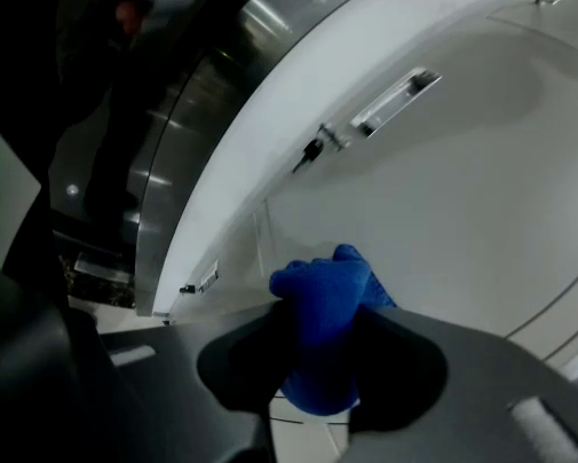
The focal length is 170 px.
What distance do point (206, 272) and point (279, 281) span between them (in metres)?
0.35

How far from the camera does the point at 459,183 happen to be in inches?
3.21

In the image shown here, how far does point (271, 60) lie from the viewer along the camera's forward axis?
0.488 ft

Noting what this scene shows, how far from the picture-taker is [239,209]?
0.34 metres

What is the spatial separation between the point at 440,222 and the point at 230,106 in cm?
25.4

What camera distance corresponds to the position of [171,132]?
0.642 feet

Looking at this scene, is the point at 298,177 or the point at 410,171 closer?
the point at 410,171

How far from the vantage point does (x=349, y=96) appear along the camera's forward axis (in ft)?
0.68

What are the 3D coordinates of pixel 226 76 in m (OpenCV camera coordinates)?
(-0.082, -0.178, 0.158)

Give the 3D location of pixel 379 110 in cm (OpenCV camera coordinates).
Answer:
(9.5, -13.4, 14.7)

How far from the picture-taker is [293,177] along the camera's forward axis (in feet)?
0.75

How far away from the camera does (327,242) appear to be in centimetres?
15.9

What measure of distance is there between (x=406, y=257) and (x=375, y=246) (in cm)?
2.5

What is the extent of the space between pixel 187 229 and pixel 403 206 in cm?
39.9

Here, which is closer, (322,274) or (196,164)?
(322,274)

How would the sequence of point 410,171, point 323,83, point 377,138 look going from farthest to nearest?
point 323,83, point 377,138, point 410,171

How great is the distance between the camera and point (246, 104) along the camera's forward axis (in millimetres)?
210

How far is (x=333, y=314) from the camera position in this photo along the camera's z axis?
7.6cm

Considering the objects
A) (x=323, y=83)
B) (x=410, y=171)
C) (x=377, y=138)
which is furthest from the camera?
(x=323, y=83)

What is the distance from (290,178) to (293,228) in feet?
0.25

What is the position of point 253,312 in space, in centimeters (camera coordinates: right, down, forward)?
(-1.8, 3.9, 8.1)

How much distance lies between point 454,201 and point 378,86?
17.8 cm

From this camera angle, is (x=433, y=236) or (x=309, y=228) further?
(x=309, y=228)
